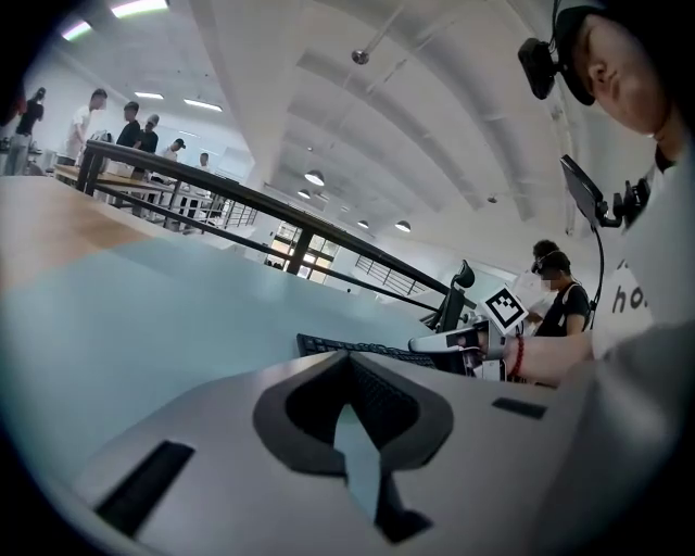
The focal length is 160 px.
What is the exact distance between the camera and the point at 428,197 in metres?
4.599

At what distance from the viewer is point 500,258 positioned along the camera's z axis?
11.646 feet

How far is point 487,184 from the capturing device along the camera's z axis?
2.899m

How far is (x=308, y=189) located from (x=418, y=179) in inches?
173.56

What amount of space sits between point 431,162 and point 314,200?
4873 mm

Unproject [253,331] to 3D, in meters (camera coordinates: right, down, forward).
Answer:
(-0.166, 0.099, 0.258)

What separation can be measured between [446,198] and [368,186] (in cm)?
256.8

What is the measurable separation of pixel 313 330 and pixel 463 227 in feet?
18.675

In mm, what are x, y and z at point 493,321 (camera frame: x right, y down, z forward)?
(207, 66, 184)

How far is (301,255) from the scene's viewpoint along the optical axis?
0.818m

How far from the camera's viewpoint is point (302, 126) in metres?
3.285

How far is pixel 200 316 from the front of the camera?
0.216 m

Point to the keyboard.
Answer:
(358,351)

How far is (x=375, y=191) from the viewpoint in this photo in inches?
211.18

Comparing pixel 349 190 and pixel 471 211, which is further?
pixel 349 190

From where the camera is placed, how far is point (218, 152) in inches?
127.57

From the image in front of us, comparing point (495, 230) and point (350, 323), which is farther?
point (495, 230)

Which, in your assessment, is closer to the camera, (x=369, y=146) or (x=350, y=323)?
(x=350, y=323)
